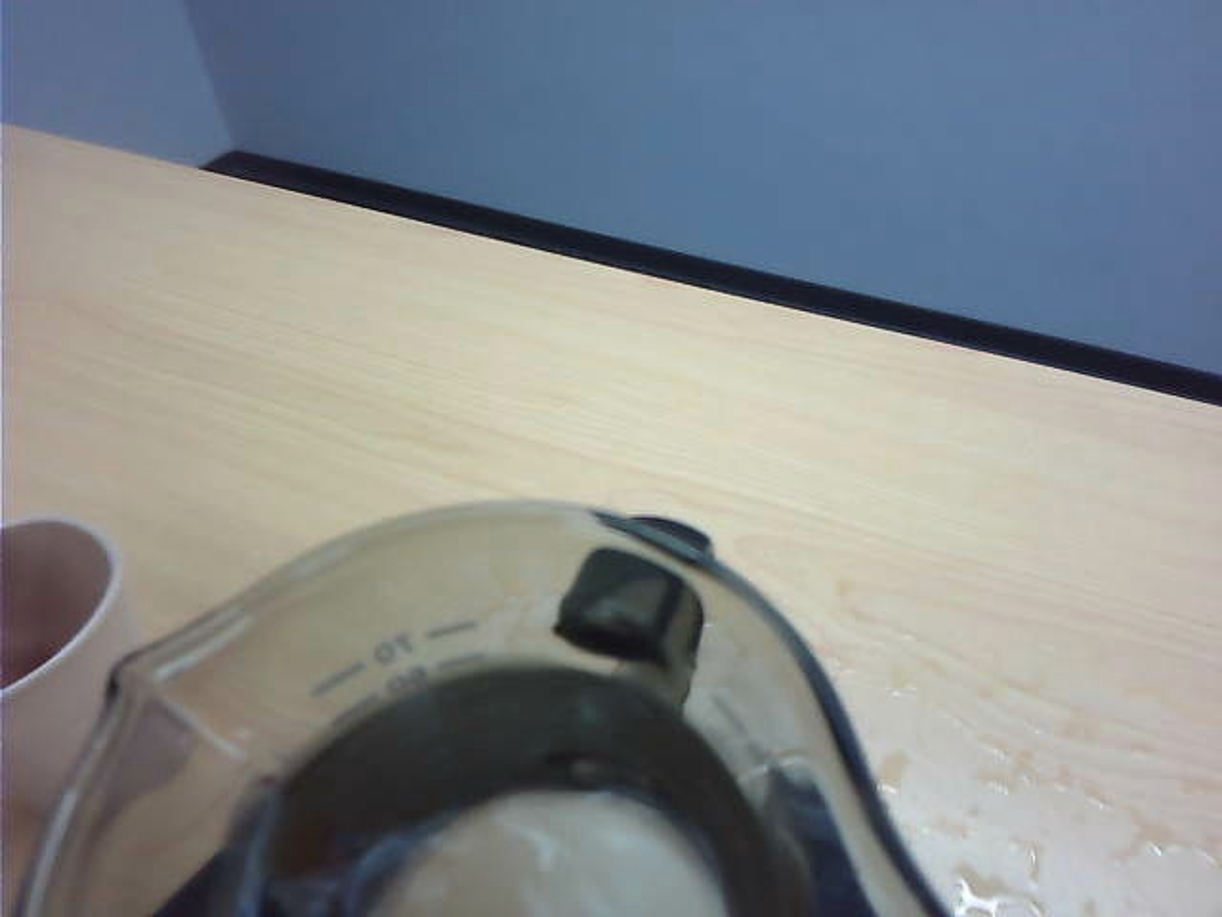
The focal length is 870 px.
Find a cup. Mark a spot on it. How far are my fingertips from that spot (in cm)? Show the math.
Where the fingertips would meet: pixel (540, 793), depth ≈ 9.6 cm
Cup: pixel (65, 616), depth ≈ 30.5 cm
Forward = object depth - fingertip depth = 30.5 - 9.6 = 20.9 cm
Right of the fingertips ≈ -18.5 cm
Down from the fingertips ≈ 1.9 cm
Distance = sqrt(forward^2 + right^2 + down^2) = sqrt(20.9^2 + (-18.5)^2 + 1.9^2) = 28.0 cm
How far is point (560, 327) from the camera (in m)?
0.517
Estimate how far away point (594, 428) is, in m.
0.453
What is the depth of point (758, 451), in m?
0.437
